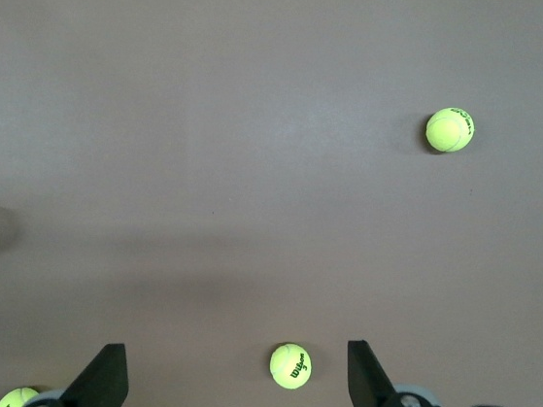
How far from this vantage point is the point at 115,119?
605 mm

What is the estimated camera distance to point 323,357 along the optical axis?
2.151ft

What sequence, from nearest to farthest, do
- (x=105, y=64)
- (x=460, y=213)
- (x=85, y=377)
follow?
(x=85, y=377) < (x=105, y=64) < (x=460, y=213)

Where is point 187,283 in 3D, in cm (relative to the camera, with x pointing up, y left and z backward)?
(-13.6, 14.3, -63.5)

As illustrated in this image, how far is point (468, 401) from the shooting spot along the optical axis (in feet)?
2.201

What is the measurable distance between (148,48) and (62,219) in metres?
0.315

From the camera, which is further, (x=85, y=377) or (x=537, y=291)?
(x=537, y=291)

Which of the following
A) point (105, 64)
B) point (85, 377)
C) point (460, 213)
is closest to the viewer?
point (85, 377)

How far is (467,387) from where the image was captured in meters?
0.668

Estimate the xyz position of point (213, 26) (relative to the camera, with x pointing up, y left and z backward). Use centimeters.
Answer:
(28.0, 9.3, -59.6)

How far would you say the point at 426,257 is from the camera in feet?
2.109

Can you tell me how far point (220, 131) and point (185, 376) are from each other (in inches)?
16.92

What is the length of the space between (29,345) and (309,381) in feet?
1.625

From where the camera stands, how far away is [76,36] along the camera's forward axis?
591 millimetres

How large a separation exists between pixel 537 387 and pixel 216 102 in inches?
29.55

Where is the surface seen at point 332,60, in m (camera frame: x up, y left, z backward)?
(0.229, -0.098, -0.607)

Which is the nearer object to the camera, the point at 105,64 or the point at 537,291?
the point at 105,64

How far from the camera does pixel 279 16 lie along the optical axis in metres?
0.598

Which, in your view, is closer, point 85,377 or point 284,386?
point 85,377

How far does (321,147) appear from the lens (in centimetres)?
62.0

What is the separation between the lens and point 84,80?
0.597 m

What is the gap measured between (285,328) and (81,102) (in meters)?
0.507

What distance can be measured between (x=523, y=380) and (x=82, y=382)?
0.794 meters
